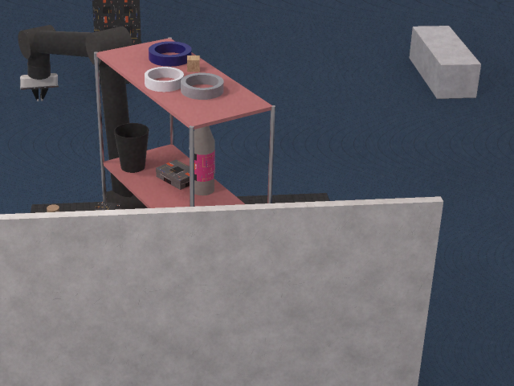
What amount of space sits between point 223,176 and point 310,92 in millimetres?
1082

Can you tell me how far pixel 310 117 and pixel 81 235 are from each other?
10.777ft

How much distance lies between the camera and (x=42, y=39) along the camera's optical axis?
114.23 inches

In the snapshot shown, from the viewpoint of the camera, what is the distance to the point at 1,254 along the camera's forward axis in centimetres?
187.4

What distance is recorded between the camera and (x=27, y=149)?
183.85 inches

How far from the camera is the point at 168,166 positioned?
250.4 cm

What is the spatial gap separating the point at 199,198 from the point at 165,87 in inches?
13.08

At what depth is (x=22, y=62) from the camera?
560.6 centimetres

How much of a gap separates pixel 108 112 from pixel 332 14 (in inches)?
158.12

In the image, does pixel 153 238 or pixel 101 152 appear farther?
pixel 101 152

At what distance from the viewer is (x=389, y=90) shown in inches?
212.21

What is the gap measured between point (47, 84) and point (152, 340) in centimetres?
133.1

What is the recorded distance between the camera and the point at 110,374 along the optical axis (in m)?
2.05

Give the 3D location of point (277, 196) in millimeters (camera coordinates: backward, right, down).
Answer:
(-3070, 65, 11)

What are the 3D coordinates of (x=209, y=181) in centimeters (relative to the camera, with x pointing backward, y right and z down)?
(-241.7, -11.9, -2.9)

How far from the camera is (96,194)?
14.149ft

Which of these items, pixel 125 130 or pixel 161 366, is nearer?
pixel 161 366

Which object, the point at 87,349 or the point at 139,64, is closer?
the point at 87,349

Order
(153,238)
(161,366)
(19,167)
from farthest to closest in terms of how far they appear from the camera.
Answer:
(19,167) → (161,366) → (153,238)

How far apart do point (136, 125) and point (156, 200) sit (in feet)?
0.80

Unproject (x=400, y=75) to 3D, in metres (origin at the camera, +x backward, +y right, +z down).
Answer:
(-5.583, 0.826, -0.678)

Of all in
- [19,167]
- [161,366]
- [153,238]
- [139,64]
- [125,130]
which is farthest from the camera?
[19,167]

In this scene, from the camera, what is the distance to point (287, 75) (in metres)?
5.54
